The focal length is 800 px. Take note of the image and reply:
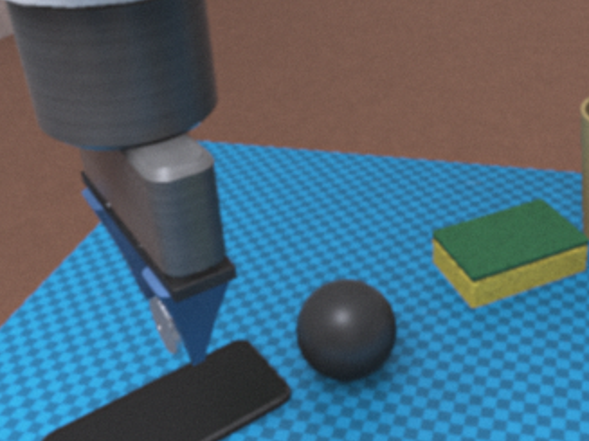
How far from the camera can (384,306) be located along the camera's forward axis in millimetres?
515

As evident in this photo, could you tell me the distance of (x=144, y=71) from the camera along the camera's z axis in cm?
26.0

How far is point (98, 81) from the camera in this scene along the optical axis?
259 millimetres

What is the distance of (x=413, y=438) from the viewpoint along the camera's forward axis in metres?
0.493

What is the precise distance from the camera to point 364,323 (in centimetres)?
50.1

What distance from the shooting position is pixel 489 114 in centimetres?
274.1

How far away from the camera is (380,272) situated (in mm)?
631
